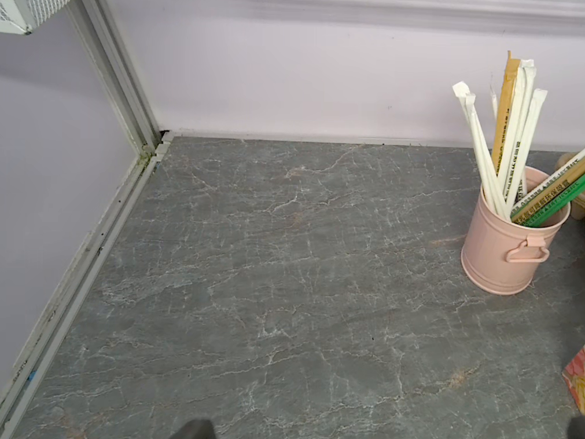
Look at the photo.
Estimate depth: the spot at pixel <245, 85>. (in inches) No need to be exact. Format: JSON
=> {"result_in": 26}
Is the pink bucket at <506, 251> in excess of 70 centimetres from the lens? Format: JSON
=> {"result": false}
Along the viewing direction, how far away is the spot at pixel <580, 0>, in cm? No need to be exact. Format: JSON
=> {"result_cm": 46}
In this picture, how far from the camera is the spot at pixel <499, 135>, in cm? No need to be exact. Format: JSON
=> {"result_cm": 38}
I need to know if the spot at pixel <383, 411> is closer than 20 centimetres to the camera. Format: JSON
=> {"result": false}
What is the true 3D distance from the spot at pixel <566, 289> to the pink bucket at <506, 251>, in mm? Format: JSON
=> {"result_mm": 125}
